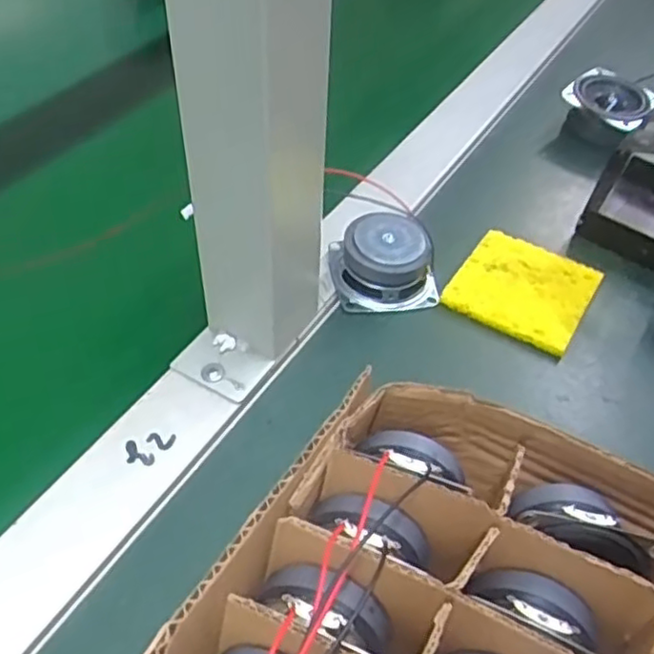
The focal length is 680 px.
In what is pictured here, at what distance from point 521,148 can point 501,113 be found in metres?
0.04

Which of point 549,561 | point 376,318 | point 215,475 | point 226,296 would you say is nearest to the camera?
point 549,561

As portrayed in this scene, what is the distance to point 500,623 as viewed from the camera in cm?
19.6

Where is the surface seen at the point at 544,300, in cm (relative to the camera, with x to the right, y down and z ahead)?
(11.1, -1.3, 34.8)

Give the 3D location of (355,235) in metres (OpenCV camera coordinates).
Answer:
(0.014, -0.045, 0.341)

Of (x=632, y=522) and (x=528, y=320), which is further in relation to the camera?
(x=528, y=320)

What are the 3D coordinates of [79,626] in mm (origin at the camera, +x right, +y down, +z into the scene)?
(-86, 104, 238)

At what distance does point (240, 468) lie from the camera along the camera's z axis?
0.918 ft

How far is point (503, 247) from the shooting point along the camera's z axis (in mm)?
371

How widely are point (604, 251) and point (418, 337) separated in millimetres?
125

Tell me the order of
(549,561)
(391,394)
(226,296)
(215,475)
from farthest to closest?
(226,296)
(215,475)
(391,394)
(549,561)

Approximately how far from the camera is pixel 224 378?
1.024ft

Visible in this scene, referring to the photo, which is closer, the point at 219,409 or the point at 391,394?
the point at 391,394

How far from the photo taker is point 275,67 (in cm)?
23.8

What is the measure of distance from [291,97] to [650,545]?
194mm

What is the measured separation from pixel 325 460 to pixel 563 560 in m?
0.08

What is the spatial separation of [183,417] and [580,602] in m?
0.17

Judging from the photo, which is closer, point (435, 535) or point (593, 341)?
point (435, 535)

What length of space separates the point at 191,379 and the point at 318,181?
0.11 meters

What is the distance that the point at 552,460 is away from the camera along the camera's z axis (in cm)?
25.1

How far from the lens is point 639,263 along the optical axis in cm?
37.3

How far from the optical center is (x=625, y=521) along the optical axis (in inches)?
10.03

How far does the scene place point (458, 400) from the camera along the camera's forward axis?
25.3 cm
